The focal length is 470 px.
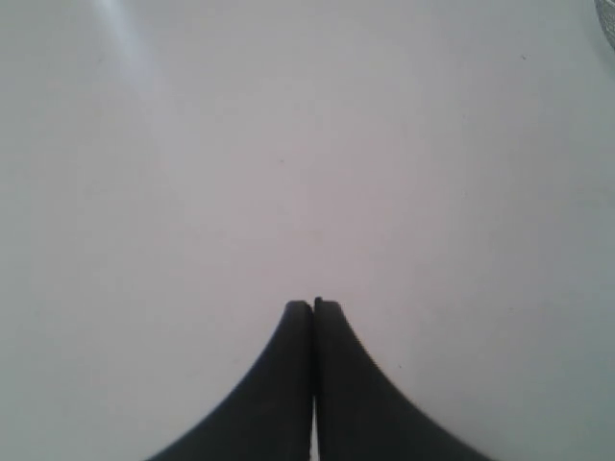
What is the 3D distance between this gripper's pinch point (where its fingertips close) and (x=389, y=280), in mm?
135

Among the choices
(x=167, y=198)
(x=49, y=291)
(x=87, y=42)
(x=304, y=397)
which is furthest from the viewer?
(x=87, y=42)

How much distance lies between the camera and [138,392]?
224 mm

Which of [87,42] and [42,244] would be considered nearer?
[42,244]

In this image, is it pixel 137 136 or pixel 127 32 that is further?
pixel 127 32

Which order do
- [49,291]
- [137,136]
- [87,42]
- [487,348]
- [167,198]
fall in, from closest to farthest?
[487,348]
[49,291]
[167,198]
[137,136]
[87,42]

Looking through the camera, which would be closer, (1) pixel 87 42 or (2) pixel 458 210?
(2) pixel 458 210

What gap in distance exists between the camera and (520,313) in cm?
22.7

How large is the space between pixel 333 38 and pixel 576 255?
0.267 m

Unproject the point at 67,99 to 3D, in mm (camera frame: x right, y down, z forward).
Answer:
(-201, -93, 402)

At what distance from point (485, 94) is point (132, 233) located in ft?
0.846

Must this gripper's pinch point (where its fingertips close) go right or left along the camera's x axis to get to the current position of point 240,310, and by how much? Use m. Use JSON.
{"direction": "left", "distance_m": 0.036}

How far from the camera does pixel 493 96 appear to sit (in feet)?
1.103

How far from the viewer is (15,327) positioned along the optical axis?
25.7 centimetres

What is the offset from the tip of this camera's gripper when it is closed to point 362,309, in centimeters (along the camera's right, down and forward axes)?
(2.7, 1.9, 11.8)

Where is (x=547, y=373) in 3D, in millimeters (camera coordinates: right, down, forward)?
(105, 71, 208)

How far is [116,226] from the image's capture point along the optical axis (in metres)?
0.297

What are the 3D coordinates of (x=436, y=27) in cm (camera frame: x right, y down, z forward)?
(11.1, -15.4, 40.4)

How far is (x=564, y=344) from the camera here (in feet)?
0.706

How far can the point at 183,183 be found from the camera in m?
0.315

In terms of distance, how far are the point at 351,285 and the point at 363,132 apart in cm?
12.4

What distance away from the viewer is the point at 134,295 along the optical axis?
0.260 m

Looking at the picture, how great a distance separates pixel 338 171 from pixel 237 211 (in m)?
0.070

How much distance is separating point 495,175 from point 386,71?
131 millimetres

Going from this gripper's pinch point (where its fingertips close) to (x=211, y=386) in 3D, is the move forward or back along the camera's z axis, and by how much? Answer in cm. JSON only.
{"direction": "forward", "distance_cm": 10.2}

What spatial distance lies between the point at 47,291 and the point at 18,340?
0.097ft

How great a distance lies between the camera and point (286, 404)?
0.073 m
